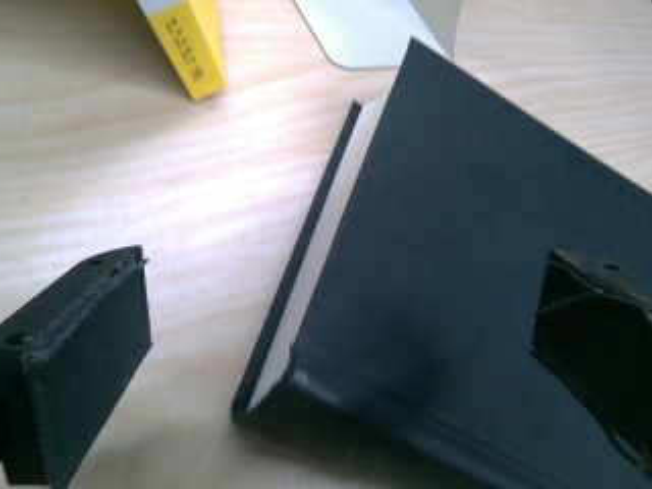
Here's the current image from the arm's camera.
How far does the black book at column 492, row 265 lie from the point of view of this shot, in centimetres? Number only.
13.7
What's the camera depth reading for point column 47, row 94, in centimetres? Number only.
14.3
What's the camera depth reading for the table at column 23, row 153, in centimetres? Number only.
13.1
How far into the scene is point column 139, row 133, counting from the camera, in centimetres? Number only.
15.1
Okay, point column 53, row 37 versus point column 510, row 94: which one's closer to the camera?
point column 53, row 37
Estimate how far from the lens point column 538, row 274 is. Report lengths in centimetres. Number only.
14.4
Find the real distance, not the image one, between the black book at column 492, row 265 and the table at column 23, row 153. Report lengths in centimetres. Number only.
14.8
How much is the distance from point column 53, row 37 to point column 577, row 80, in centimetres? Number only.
31.9
